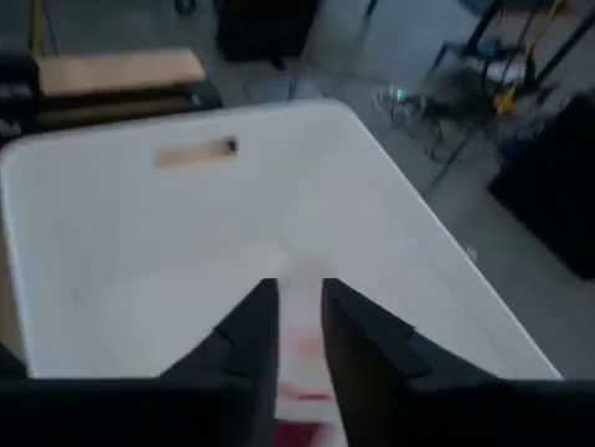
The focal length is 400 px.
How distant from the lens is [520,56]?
99.27 inches

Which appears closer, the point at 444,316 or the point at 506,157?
the point at 444,316

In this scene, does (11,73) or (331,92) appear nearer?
(11,73)

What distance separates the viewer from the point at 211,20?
2.251 meters

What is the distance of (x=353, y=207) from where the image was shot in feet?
1.344

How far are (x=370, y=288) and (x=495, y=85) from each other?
238.5cm

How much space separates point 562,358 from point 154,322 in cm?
160.9

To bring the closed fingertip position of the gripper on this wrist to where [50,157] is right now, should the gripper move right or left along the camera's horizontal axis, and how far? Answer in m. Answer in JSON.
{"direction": "left", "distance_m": 0.174}

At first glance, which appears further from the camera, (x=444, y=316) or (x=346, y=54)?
(x=346, y=54)

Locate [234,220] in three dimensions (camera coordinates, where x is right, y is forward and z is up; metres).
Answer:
(-0.071, 0.447, 0.003)

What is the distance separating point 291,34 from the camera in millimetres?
2038

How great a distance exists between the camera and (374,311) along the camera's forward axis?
0.278 ft

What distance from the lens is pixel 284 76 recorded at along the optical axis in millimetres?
2109

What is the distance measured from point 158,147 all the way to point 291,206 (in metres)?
0.193

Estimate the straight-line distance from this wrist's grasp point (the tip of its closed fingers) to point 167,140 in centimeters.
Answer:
24.7

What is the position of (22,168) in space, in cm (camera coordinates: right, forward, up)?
(-18.7, 25.7, 3.8)

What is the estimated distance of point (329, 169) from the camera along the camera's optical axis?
0.422 meters

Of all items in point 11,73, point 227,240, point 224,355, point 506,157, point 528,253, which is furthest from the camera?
point 506,157

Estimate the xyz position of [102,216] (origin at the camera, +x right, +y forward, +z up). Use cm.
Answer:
(-17.0, 33.4, 0.6)

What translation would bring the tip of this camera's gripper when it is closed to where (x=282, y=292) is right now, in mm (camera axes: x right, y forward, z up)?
(-20, 377, -64)

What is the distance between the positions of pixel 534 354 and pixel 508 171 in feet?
5.966

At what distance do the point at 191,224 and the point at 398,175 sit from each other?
0.210 metres

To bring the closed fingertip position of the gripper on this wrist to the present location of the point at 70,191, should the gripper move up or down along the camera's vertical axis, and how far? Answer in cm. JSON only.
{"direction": "up", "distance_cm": 4.4}

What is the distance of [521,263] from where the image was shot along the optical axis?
1762 millimetres

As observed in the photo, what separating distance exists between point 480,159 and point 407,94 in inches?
21.36

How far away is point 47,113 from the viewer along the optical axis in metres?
0.548

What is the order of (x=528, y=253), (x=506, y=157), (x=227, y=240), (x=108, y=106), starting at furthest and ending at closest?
(x=506, y=157), (x=528, y=253), (x=108, y=106), (x=227, y=240)
